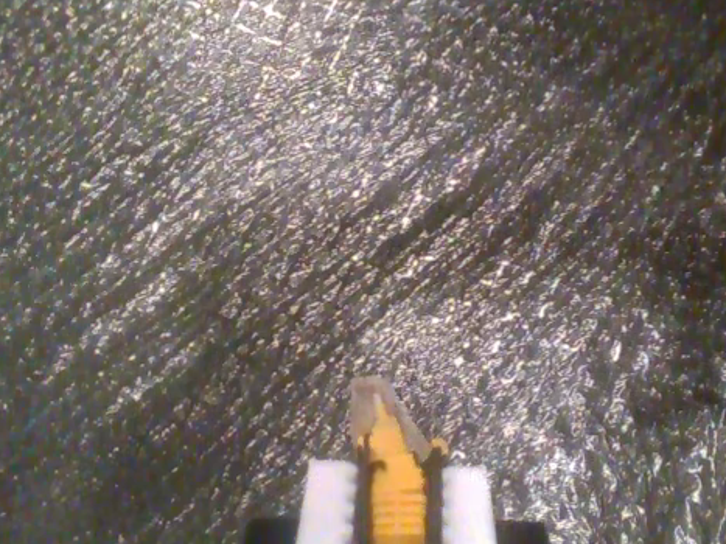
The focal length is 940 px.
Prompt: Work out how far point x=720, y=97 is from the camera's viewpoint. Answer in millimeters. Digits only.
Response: 313

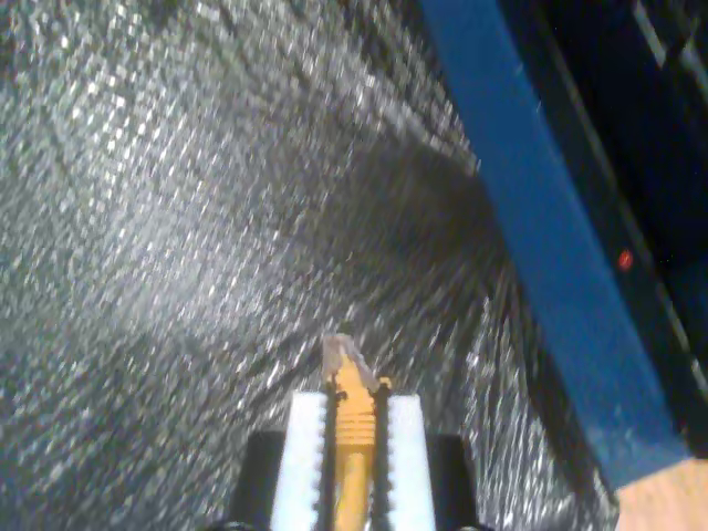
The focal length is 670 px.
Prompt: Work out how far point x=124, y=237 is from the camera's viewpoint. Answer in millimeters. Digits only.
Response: 385

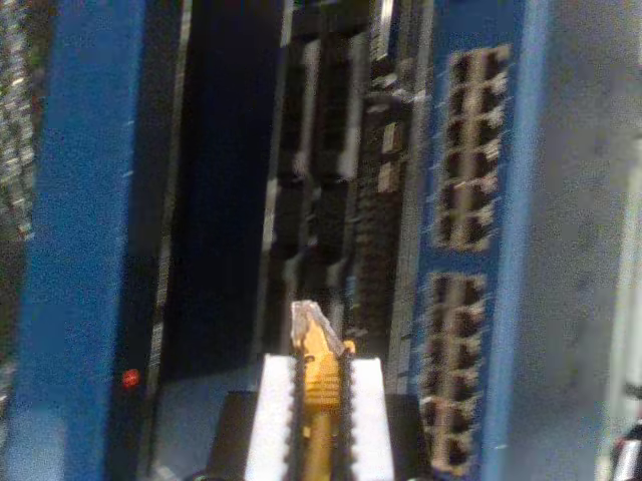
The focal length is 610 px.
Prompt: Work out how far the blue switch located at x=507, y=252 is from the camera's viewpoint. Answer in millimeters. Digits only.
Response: 261

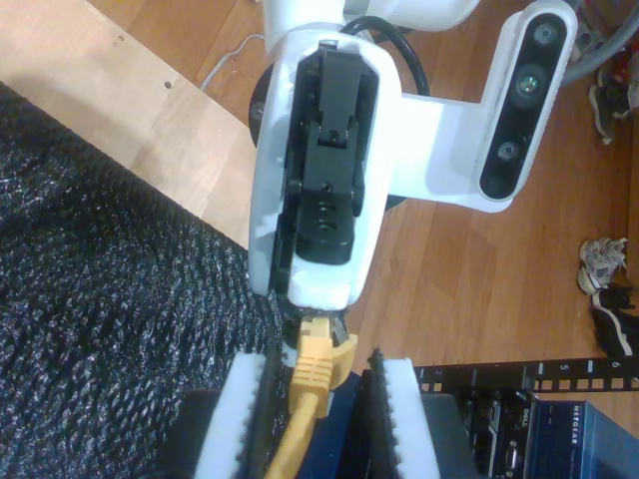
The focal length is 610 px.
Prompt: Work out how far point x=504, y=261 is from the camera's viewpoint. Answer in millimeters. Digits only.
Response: 2390

